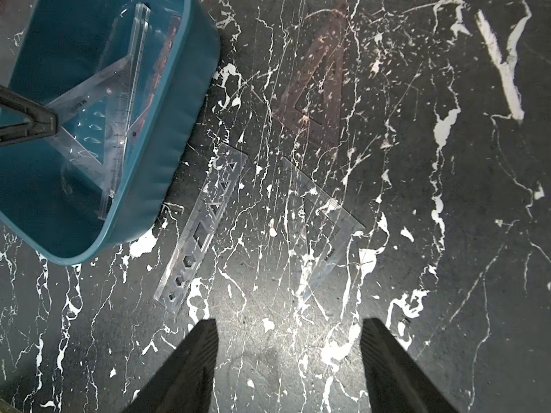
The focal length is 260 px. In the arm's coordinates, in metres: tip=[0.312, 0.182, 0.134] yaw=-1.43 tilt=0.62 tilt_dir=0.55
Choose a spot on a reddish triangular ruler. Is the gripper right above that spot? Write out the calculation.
Reddish triangular ruler: pixel (328, 46)
Spot straight below the gripper: (338, 265)
Gap right in the picture ~ -0.006 m
Gap up in the picture ~ 0.173 m
Picture right, in the arm's axes = (cos(yaw), sin(yaw)) = (cos(-1.43), sin(-1.43)) = (0.140, -0.990)
Picture up, in the arm's axes = (-sin(yaw), cos(yaw)) = (0.990, 0.140)
Move = gap right * picture right + gap up * picture up = -0.006 * (0.140, -0.990) + 0.173 * (0.990, 0.140) = (0.170, 0.030) m
Goal = tip + move = (0.312, 0.182) + (0.170, 0.030) = (0.482, 0.212) m
Length of the move = sqrt(0.170**2 + 0.030**2) = 0.173 m
Lined up (within 0.02 m)? 0.173 >= 0.02, so no
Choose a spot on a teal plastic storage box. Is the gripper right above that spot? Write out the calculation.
Teal plastic storage box: pixel (42, 198)
Spot straight below the gripper: (338, 265)
Gap right in the picture ~ -0.294 m
Gap up in the picture ~ 0.052 m
Picture right, in the arm's axes = (cos(yaw), sin(yaw)) = (cos(-1.43), sin(-1.43)) = (0.140, -0.990)
Picture up, in the arm's axes = (-sin(yaw), cos(yaw)) = (0.990, 0.140)
Move = gap right * picture right + gap up * picture up = -0.294 * (0.140, -0.990) + 0.052 * (0.990, 0.140) = (0.010, 0.298) m
Goal = tip + move = (0.312, 0.182) + (0.010, 0.298) = (0.322, 0.480) m
Length of the move = sqrt(0.010**2 + 0.298**2) = 0.298 m
Lined up (within 0.02 m)? 0.298 >= 0.02, so no
